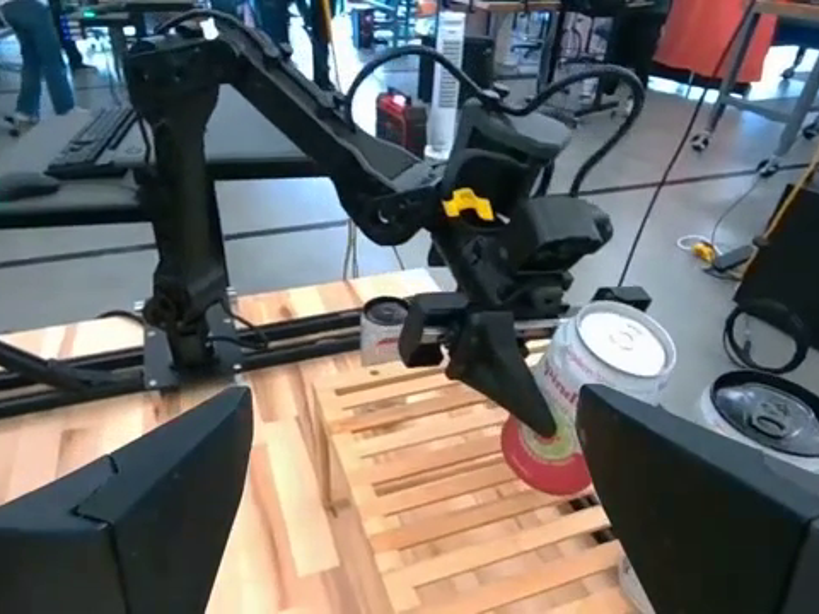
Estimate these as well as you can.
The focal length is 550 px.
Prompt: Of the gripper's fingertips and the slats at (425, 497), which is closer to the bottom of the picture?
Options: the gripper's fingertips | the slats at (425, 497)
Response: the slats at (425, 497)

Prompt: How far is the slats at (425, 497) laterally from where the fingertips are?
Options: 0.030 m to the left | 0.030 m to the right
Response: 0.030 m to the right

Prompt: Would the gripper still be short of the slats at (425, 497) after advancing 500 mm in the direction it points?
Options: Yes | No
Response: No

